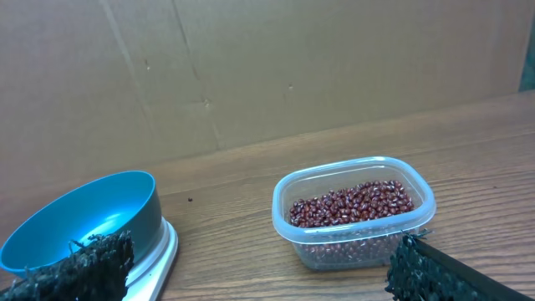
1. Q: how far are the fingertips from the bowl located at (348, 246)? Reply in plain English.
Around 18.7 centimetres to the bowl located at (348, 246).
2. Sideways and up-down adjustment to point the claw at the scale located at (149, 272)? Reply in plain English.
Move 13.6 centimetres left and 18.9 centimetres down.
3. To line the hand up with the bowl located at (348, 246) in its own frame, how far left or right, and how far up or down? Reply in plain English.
The gripper should go 7.7 centimetres right and 11.7 centimetres down.
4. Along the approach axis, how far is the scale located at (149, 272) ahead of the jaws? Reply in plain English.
Close to 15.3 centimetres.
